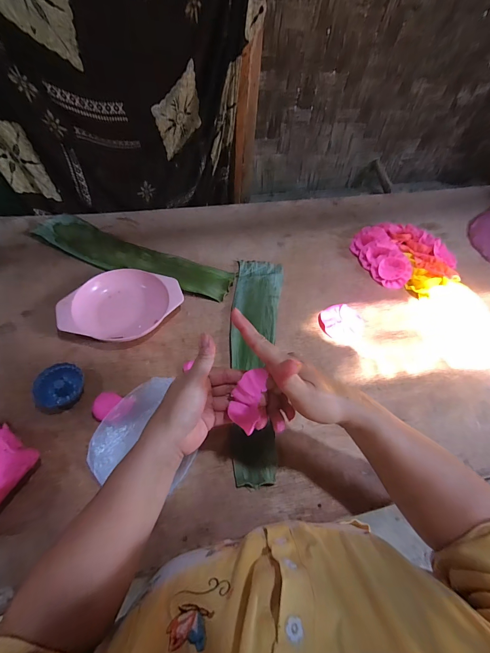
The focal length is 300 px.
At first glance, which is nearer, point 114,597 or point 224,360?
point 114,597

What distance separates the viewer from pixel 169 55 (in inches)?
19.28

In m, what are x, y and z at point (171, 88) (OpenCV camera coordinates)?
(-0.128, -0.414, 0.524)

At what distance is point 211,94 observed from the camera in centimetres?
54.4

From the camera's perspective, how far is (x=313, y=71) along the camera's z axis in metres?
0.675

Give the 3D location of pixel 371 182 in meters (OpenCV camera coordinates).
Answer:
(0.389, -0.441, 0.924)

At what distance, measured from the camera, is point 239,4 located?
0.457 meters

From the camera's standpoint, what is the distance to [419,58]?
27.22 inches

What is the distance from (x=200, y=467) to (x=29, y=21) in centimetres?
65.6

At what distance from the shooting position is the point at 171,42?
0.478 metres

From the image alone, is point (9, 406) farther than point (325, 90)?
No

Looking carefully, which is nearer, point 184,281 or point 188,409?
point 188,409

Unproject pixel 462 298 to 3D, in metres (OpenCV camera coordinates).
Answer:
(0.400, -0.051, 0.556)

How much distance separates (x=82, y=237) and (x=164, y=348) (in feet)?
1.026

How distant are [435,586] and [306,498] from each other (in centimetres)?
17.1

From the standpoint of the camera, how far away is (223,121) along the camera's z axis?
0.580 meters

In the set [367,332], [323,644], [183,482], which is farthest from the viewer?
[367,332]

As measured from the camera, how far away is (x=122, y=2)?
0.434m

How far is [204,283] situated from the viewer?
1.817ft

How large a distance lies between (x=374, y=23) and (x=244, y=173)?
15.09 inches

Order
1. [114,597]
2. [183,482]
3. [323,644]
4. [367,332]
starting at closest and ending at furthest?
[323,644], [114,597], [183,482], [367,332]

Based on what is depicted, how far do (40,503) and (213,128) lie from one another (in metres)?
0.659

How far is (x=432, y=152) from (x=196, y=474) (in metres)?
1.082
